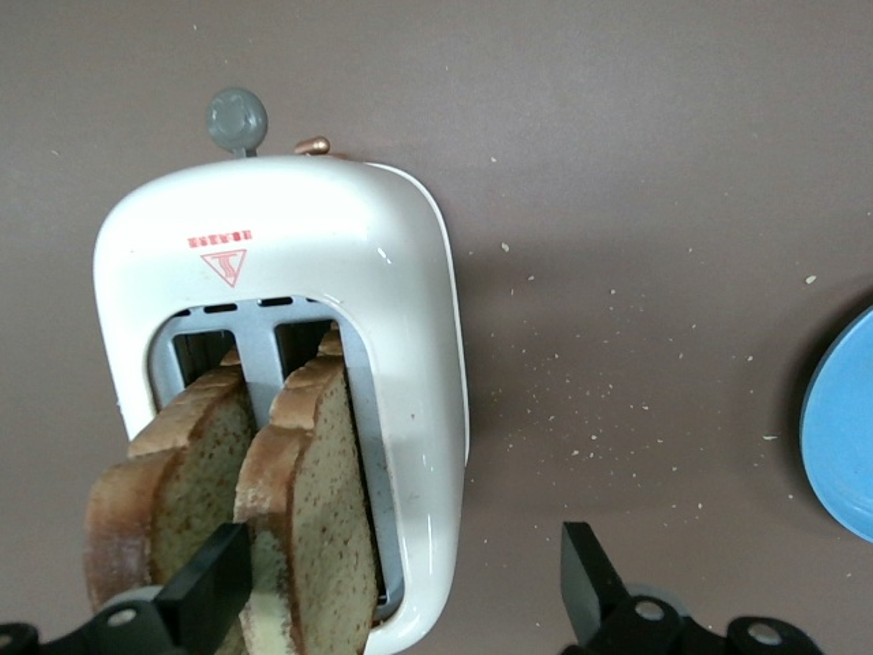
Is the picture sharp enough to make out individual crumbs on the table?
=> Yes, it is fairly sharp
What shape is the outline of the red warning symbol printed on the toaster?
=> A downward-pointing triangle
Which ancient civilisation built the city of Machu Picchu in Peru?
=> Machu Picchu was built by the Inca in the 15th century.
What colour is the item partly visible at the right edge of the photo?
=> Blue
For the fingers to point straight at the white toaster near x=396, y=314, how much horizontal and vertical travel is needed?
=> left: 0.6 cm, up: 6.6 cm
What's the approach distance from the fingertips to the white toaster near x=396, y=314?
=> 3.8 cm
